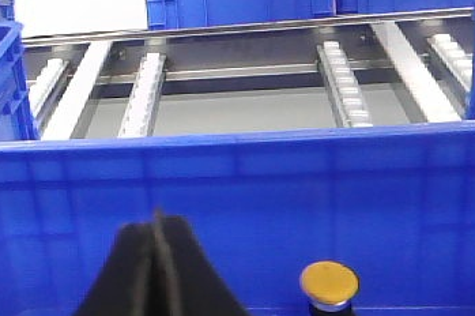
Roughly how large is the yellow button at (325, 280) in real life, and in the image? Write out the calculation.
True size ~ 3.8 cm
Edge pixels: (303, 273), (357, 291)
Size in the image = sqrt((357 - 303)**2 + (291 - 273)**2) = 57 px
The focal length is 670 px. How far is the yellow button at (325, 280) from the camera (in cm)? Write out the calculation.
Depth = focal length * true size / size in the image = 670 * 3.8 / 57 = 44.7 cm
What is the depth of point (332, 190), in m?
0.505
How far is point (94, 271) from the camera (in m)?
0.561
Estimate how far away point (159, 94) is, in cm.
107.6
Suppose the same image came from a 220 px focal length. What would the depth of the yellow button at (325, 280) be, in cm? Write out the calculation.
Depth = focal length * true size / size in the image = 220 * 3.8 / 57 = 14.7 cm
